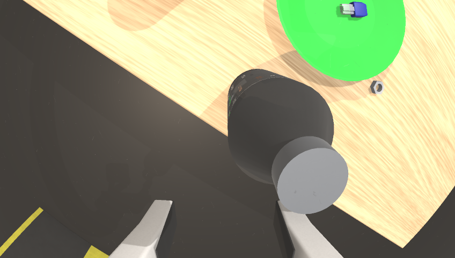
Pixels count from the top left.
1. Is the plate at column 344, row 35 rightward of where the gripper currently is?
yes
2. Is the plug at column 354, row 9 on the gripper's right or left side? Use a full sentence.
The side of the gripper that the plug at column 354, row 9 is on is the right.
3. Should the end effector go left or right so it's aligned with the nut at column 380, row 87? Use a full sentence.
From the hand's current position, the nut at column 380, row 87 is to the right.
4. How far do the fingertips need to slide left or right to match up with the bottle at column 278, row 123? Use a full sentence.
In the left-right direction, the bottle at column 278, row 123 is displaced from the claw by 1.0 in to the right.
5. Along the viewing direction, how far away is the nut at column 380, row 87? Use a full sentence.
Seen from the camera, the nut at column 380, row 87 lies at a depth of 9.8 in.
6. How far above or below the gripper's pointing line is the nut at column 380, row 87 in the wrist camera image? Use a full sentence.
Relative to where the jaws point in the wrist view, the nut at column 380, row 87 is 2.1 in up.
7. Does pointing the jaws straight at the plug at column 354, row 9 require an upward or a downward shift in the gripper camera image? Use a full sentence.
For the fingers to point right at the plug at column 354, row 9, the wrist-cam view says move up.
